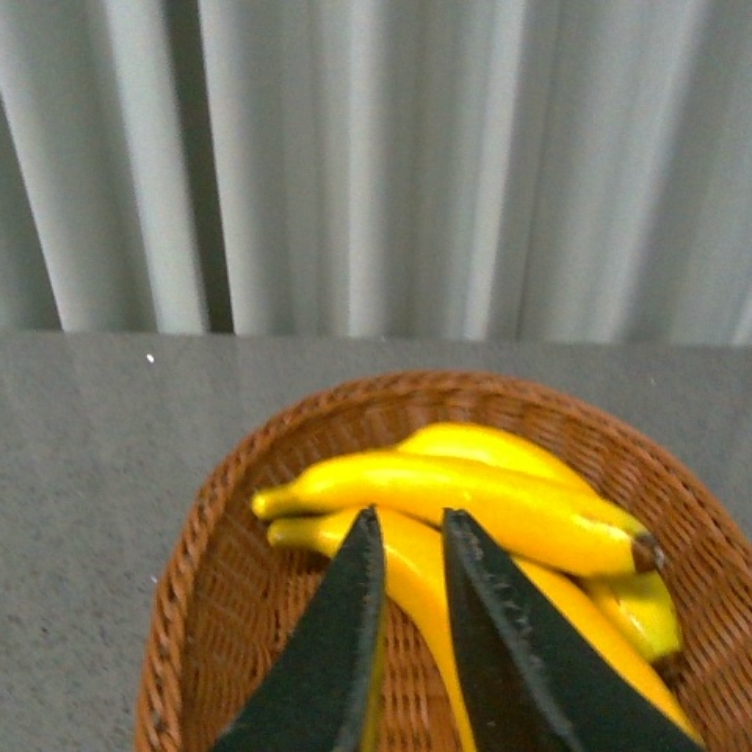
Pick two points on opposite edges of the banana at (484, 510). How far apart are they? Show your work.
True size ≈ 17.8 cm
Edges: (297, 477), (655, 541)
Size in the image = √((655 − 297)² + (541 − 477)²) = 364 px
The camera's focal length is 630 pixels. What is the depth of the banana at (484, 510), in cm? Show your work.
Depth = focal length × true size / size in the image = 630 × 17.8 / 364 = 30.8 cm
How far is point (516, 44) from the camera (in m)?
0.478
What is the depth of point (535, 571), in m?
0.297
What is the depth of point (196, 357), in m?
0.573
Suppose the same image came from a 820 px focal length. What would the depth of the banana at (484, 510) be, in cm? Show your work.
Depth = focal length × true size / size in the image = 820 × 17.8 / 364 = 40.1 cm
